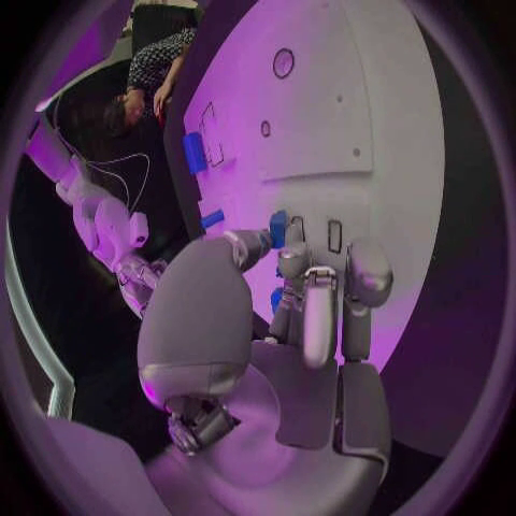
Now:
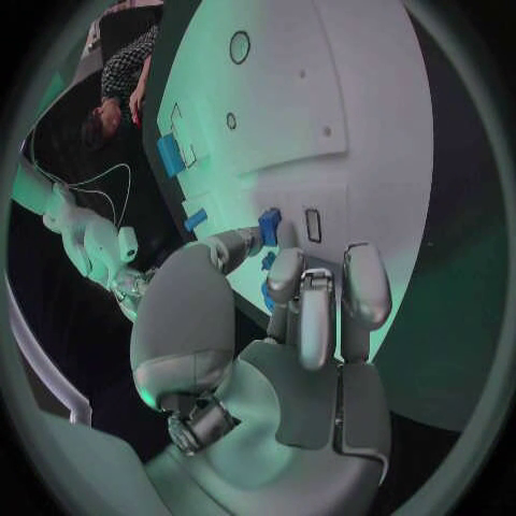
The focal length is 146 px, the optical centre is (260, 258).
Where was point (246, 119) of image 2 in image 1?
[281, 130]
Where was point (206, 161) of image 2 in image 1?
[232, 164]
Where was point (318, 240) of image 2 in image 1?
[337, 251]
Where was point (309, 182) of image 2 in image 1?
[334, 195]
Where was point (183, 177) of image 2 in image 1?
[203, 177]
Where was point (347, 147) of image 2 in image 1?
[372, 168]
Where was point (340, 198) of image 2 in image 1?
[361, 213]
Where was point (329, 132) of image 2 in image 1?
[358, 153]
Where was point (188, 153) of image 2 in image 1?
[216, 152]
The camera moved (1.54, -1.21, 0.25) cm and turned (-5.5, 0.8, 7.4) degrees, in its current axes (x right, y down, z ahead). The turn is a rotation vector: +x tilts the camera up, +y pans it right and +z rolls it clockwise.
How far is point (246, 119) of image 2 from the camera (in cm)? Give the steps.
Same point in image 1: (281, 130)
Lens distortion: too large to triangulate
Depth ≈ 9.5 cm
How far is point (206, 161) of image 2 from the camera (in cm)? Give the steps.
Same point in image 1: (232, 164)
Lens distortion: too large to triangulate
Depth ≈ 16.7 cm
